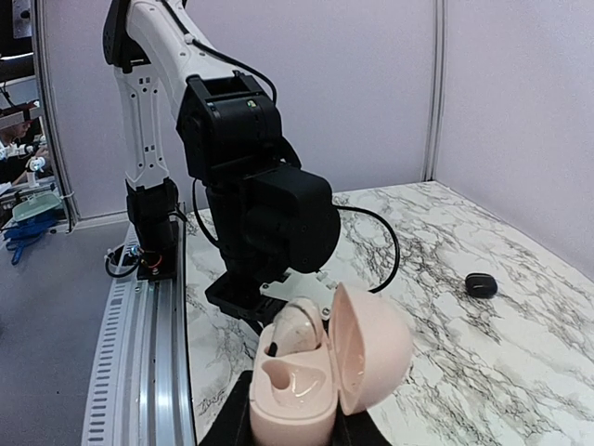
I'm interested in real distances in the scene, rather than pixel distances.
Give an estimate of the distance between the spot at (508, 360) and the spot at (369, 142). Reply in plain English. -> I get 66.9 centimetres.
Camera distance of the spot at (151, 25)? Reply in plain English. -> Estimated at 27.2 centimetres.
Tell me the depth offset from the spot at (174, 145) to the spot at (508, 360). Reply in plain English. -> -40.4 centimetres, approximately.
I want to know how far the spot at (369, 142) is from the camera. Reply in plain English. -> It's about 85.0 centimetres away.
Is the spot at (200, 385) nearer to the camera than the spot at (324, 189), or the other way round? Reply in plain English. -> Should be the spot at (324, 189).
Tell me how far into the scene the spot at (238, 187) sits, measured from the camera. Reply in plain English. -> Its depth is about 26.2 centimetres.
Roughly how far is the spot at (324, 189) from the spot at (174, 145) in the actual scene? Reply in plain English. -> 58.9 centimetres or so.
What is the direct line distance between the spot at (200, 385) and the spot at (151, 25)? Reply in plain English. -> Just about 39.3 centimetres.
